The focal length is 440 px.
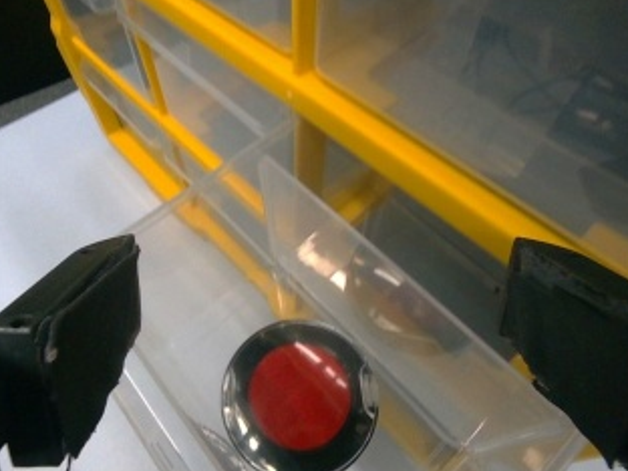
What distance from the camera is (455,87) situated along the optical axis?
10.7 centimetres

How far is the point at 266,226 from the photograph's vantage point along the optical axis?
175 millimetres

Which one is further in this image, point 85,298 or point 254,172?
point 254,172

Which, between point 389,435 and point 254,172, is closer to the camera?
point 254,172

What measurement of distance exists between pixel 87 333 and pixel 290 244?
0.10 meters

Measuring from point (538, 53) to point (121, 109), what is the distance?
284 mm

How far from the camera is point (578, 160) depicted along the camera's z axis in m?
0.10

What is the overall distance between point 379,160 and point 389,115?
1.3 centimetres

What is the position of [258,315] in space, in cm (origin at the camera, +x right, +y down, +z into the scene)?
(-4.2, 5.9, 32.2)

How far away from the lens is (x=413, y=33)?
107 mm

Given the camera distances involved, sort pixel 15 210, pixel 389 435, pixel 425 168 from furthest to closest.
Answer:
1. pixel 15 210
2. pixel 389 435
3. pixel 425 168

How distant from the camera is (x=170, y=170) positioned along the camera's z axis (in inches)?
13.98

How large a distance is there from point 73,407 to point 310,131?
118 millimetres

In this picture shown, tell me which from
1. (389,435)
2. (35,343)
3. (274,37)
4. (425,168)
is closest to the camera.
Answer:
(35,343)

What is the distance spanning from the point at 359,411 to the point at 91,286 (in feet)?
0.40

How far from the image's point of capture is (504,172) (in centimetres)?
11.1

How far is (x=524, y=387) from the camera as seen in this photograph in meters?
0.10

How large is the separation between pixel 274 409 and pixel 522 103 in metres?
0.13

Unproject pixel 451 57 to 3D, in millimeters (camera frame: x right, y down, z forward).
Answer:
(31, -41, 103)

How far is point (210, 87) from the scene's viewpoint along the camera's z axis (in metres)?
0.17

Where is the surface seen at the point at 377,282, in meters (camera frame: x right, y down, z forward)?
(0.019, 0.015, 0.138)

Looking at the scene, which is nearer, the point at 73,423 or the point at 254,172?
the point at 73,423

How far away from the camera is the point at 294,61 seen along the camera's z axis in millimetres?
138
